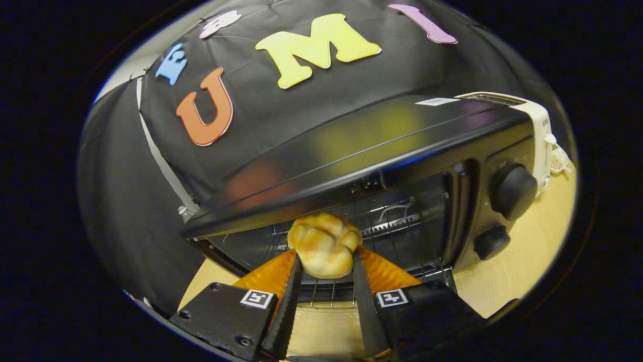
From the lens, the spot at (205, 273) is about 30.7 centimetres away.
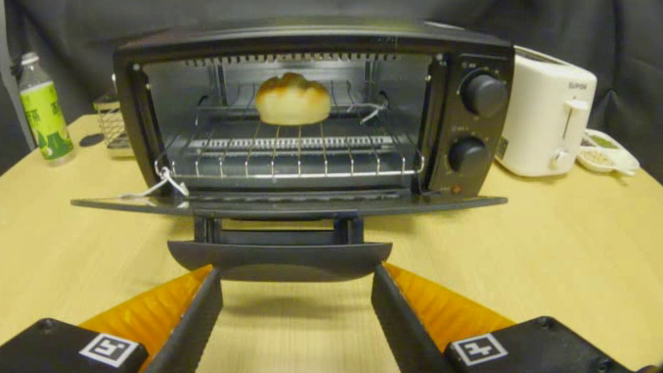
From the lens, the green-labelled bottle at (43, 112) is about 30.1 centimetres away.
